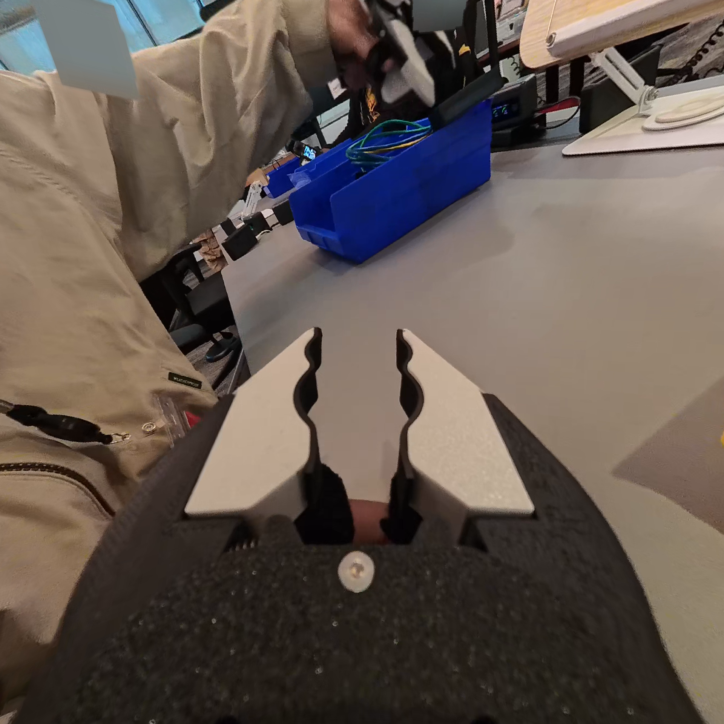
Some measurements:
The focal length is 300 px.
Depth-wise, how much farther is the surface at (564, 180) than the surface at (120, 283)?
The surface at (564, 180) sits 0.08 metres further back.
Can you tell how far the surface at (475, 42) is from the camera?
Roughly 1.21 metres.
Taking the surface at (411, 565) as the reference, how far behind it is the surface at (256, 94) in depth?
The surface at (256, 94) is 0.32 metres farther back.
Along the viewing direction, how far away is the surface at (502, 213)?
Maybe 0.39 metres.
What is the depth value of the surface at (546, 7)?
Estimated at 0.37 metres.
